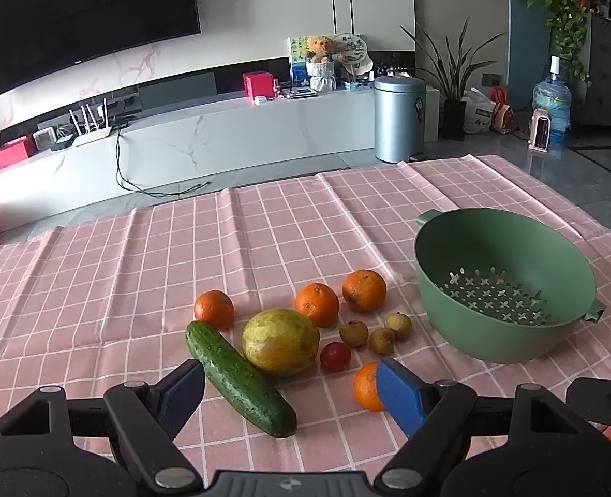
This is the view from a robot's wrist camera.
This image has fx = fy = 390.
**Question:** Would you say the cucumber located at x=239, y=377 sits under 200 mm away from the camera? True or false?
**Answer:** False.

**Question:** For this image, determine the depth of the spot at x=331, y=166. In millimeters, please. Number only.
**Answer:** 1784

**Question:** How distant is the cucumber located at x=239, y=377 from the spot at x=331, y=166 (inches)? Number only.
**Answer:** 61.9

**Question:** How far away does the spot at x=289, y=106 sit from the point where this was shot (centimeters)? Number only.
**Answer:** 172.9

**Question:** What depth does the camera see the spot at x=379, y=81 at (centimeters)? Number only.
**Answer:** 163.6

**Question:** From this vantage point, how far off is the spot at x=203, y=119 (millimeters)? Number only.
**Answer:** 1644

